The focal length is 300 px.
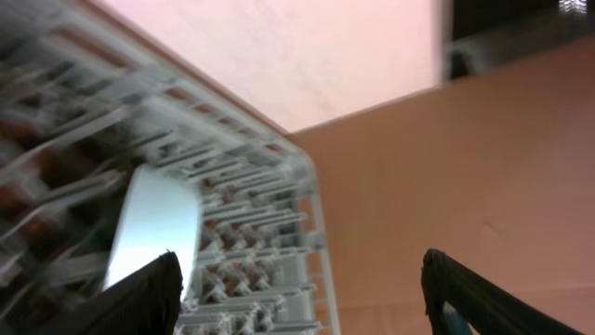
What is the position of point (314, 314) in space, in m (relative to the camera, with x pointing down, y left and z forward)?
(0.236, -0.032, 0.479)

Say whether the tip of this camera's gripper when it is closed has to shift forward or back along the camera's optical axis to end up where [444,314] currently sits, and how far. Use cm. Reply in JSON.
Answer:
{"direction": "back", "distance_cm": 2.2}

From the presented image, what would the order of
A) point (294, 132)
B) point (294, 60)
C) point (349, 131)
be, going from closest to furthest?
point (294, 60)
point (349, 131)
point (294, 132)

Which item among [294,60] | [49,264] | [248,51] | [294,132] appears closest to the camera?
[49,264]

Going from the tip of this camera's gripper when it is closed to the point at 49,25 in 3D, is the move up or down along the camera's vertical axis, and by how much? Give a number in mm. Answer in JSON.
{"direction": "up", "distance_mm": 130}

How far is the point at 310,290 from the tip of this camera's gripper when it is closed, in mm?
428

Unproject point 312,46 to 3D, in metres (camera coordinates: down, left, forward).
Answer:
(-0.186, -0.028, 0.471)

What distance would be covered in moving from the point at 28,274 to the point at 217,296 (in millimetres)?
195

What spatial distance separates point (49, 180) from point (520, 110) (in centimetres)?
69.3

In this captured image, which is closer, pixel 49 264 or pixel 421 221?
pixel 49 264

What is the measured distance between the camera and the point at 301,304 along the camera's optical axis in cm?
47.8

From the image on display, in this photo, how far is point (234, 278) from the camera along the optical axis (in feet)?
1.30

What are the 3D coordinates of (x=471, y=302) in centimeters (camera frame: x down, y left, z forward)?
(2.9, -3.8, 6.4)

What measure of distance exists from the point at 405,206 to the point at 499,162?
18.4cm

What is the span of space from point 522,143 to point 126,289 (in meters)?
0.65

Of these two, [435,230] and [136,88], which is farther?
[435,230]

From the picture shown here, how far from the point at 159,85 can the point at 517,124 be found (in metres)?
0.59

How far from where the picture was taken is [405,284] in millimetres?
573

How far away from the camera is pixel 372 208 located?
0.63 m

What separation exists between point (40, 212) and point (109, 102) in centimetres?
11.6

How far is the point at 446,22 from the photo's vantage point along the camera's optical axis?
474 millimetres

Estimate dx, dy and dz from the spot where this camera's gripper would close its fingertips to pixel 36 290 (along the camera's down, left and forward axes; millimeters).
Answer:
(55, 185, 120)

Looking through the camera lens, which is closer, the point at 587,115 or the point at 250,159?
the point at 250,159

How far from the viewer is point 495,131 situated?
1.832 feet

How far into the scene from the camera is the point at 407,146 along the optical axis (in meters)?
0.63

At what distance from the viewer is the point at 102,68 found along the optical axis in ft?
0.81

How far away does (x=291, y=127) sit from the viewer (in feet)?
2.39
